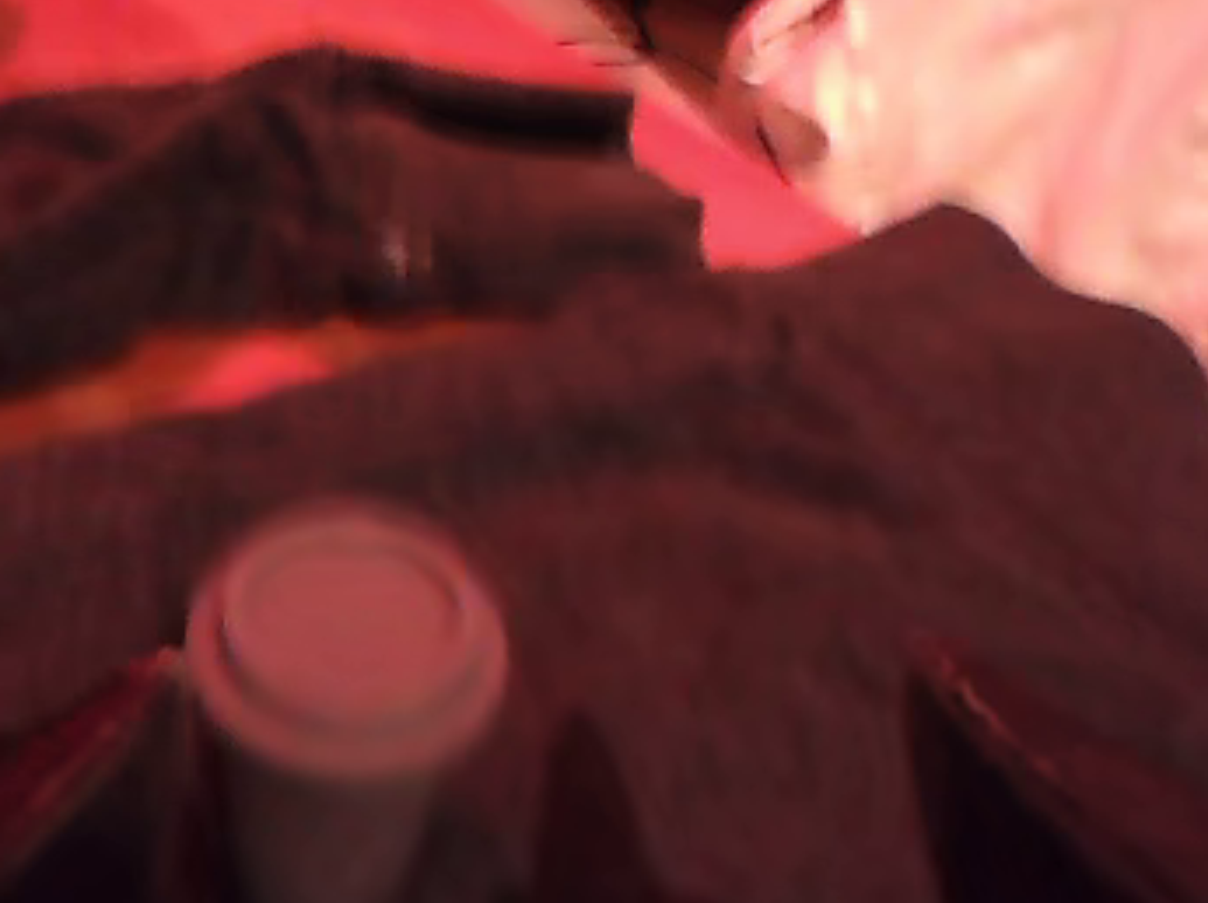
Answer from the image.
Q: If I'm looking through this camera, how far away is the white coffee cup at [344, 635]?
A: The white coffee cup at [344, 635] sits about 17.4 centimeters away.
Q: To pick up the white coffee cup at [344, 635], how wide is it across?
A: I'd say 3.2 centimeters.
